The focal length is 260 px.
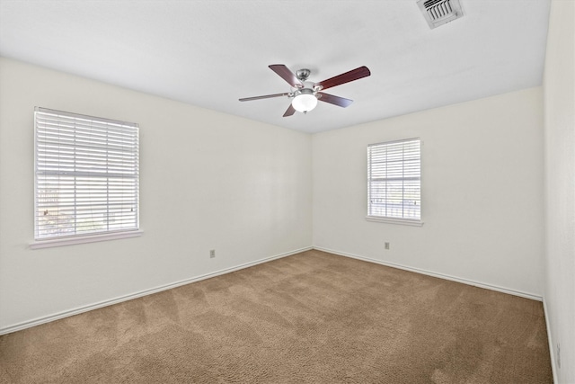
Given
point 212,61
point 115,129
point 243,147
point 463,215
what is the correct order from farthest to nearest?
1. point 243,147
2. point 463,215
3. point 115,129
4. point 212,61

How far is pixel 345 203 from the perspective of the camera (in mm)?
5055

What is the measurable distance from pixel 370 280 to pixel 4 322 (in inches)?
161

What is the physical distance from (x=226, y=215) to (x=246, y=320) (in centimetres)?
187

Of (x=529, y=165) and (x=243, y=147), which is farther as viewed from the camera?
(x=243, y=147)

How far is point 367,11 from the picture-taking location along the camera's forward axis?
1780 millimetres

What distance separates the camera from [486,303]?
2.98 metres

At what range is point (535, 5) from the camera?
172cm

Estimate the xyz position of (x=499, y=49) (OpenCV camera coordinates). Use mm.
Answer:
(1854, -1246, 2256)

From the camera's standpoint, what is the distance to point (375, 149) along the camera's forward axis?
4637 millimetres

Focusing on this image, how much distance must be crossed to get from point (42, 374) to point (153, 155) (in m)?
2.34

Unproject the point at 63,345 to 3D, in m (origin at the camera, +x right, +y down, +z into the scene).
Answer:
(-1.94, 1.33, 2.23)

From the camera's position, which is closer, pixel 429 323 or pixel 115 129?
pixel 429 323

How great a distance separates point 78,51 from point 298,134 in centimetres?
371

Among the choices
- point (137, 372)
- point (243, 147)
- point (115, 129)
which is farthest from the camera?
point (243, 147)

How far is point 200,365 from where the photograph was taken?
1.98 m

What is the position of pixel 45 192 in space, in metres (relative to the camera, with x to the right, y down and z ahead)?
(-2.44, 0.01, 2.61)

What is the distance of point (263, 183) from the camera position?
4707mm

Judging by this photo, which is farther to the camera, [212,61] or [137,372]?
[212,61]

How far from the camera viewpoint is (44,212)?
2609 millimetres

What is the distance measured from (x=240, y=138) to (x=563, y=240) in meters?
3.90

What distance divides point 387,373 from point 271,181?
137 inches

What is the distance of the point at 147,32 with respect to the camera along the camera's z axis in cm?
202
